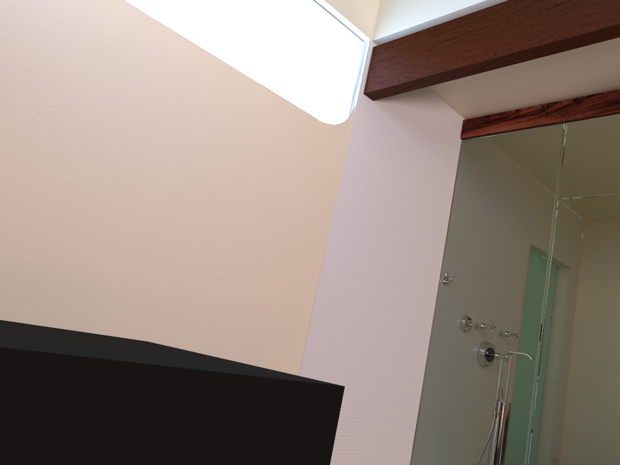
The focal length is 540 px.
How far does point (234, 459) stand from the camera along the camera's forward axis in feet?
2.93

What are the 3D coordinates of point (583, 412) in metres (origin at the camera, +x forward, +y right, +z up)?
(2.64, 1.35, -0.78)

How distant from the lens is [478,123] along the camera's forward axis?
3549 millimetres

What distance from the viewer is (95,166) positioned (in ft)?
6.07

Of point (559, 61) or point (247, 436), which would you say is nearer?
point (247, 436)

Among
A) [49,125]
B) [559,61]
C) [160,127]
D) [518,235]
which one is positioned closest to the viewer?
[49,125]

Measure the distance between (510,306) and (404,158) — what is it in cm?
104

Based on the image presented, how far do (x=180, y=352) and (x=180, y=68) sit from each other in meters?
1.28

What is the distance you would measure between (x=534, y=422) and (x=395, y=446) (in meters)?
0.78

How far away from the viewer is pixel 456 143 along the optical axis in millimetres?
3577

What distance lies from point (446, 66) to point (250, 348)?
1605 mm

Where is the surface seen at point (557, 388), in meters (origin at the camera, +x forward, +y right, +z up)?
(2.75, 1.27, -0.69)

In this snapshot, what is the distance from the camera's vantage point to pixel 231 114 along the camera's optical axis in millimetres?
2274

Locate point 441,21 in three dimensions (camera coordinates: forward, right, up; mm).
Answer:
(2717, 664, 1177)

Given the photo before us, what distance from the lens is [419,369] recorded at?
3.26 m

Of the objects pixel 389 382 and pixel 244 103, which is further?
pixel 389 382

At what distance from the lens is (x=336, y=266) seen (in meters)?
2.72

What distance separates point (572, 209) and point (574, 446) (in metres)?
1.24

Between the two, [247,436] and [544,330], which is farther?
[544,330]

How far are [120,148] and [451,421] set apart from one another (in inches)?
91.8

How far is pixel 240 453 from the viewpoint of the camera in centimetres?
90

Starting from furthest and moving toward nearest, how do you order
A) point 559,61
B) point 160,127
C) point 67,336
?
point 559,61 → point 160,127 → point 67,336

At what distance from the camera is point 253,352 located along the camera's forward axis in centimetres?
235
